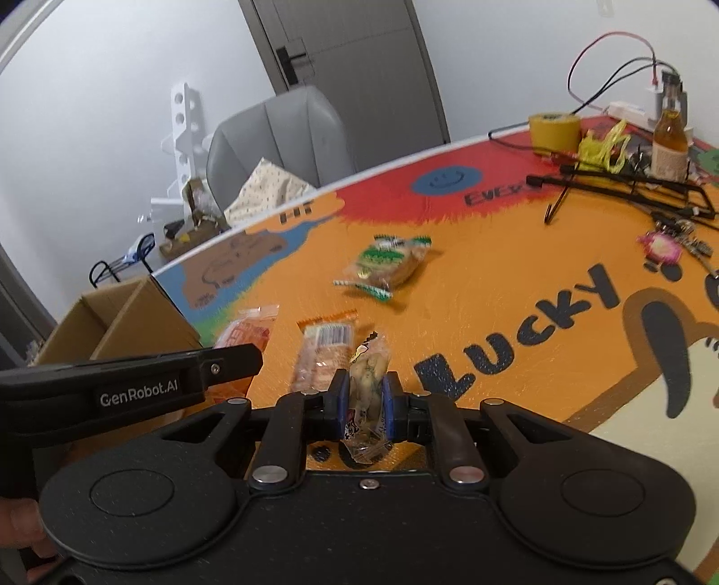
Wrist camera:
Question: Less than 500 millimetres from the camera: is that where pixel (83, 343) is? True or false?
Answer: true

Question: Less than 200 millimetres from the camera: is that where pixel (452, 192) is? True or false?
Answer: false

Question: Less than 400 millimetres from the camera: is that where the orange-striped wrapper at pixel (324, 355) is? True or false?
Answer: true

